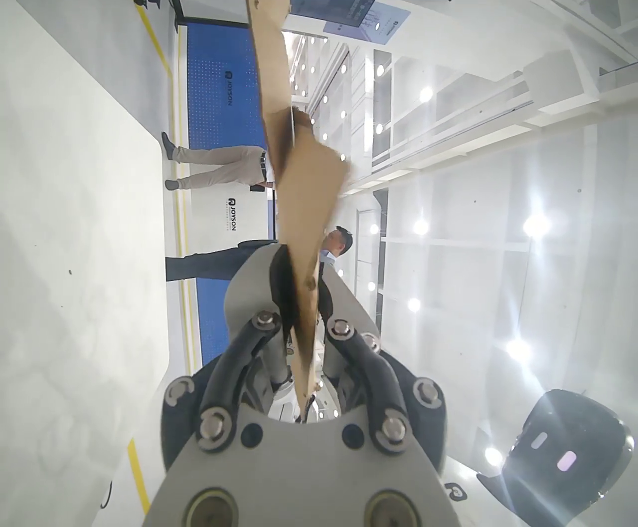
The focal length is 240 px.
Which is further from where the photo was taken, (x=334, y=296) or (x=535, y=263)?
(x=535, y=263)

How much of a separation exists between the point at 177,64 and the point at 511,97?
4660 mm

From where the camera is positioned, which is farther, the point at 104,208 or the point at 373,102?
the point at 373,102

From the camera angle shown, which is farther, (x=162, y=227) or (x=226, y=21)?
(x=226, y=21)

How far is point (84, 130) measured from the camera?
290 mm

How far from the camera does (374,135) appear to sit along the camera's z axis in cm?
538.4

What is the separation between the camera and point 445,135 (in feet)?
13.548

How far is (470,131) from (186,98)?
4.201 m

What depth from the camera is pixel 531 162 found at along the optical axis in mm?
3430

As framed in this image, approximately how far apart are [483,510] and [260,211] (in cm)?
302.9

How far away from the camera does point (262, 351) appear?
0.083m

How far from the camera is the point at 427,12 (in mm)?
2327

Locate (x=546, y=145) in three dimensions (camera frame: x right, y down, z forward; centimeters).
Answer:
(361.3, -182.3, 327.3)

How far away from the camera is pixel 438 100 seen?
163.79 inches

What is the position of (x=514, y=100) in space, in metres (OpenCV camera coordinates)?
(3.120, -2.497, 3.263)

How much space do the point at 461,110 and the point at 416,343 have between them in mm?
4352

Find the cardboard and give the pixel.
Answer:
[304,199]

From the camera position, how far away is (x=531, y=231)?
345.9 centimetres
